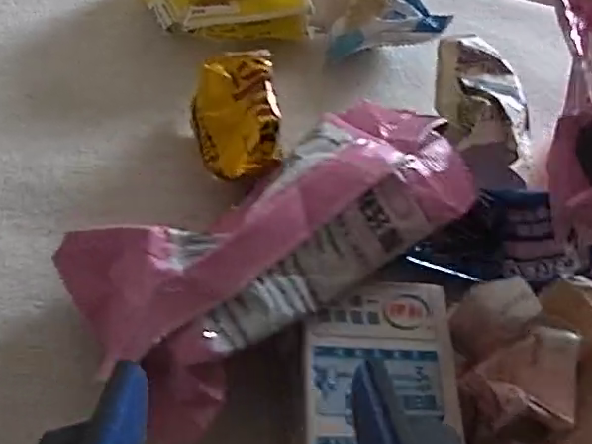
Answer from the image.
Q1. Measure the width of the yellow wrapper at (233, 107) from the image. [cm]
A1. 3.6 cm.

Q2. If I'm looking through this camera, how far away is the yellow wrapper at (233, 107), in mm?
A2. 247 mm.

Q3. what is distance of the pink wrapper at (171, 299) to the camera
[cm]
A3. 17.0 cm.

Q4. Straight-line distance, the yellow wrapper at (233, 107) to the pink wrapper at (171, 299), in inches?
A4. 4.1 in.

